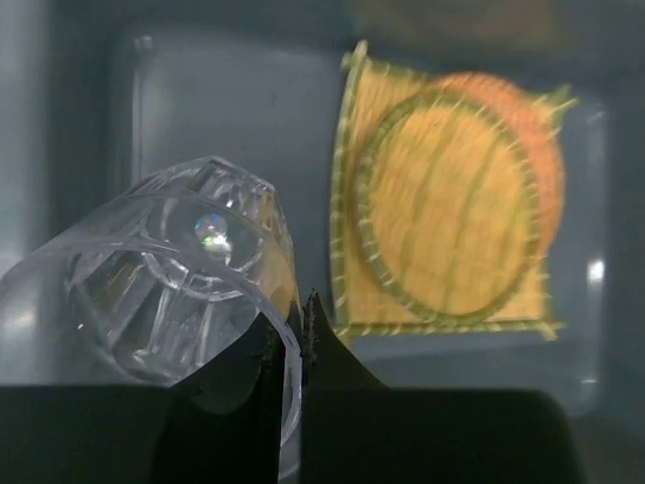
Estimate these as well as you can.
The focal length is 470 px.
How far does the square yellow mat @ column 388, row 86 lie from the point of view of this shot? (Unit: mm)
360
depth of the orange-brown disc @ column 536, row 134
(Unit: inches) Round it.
16
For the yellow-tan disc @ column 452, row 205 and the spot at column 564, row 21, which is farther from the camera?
yellow-tan disc @ column 452, row 205
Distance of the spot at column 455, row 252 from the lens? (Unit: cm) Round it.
37
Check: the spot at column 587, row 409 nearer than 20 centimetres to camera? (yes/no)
No
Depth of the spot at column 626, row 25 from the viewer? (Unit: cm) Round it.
31
